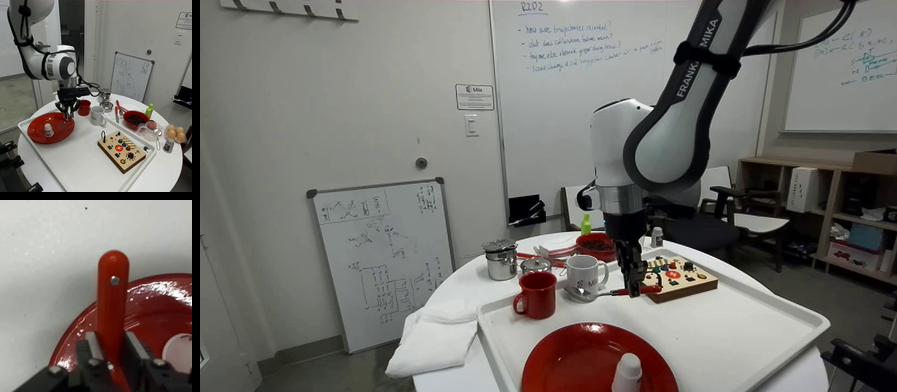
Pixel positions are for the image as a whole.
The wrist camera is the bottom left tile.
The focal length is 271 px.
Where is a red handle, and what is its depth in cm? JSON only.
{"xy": [112, 298], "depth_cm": 15.2}
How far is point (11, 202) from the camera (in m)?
0.259
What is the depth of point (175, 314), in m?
0.274
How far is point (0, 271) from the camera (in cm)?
27.3
